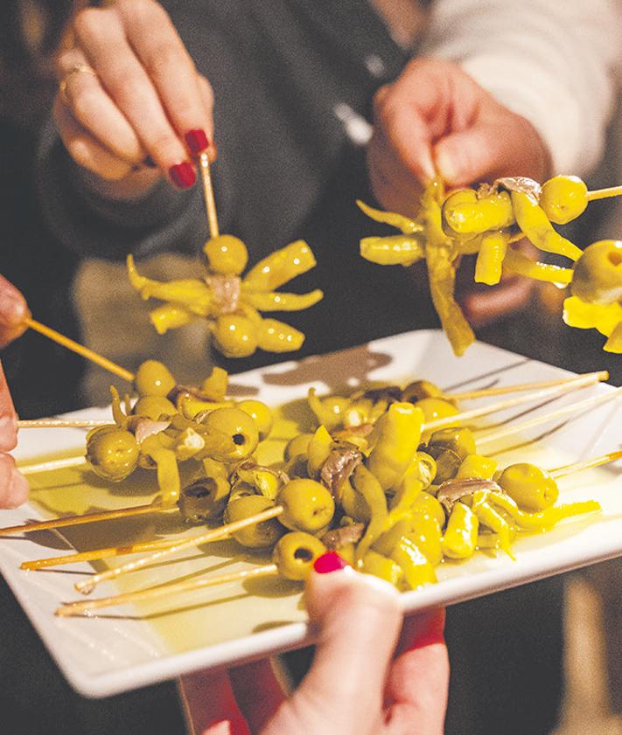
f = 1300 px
how wide the green olive located at x=529, y=486 is?

My estimate is 1.5 centimeters.

Estimate depth: the green olive located at x=529, y=486.

About 45.7 centimeters from the camera.

How big is the green olive located at x=529, y=486 along its longest side?

Best guess, 2.2 centimeters.

I'd like the distance from the camera to the pintxo skewer located at x=80, y=350.

It's roughly 54.5 centimeters from the lens.

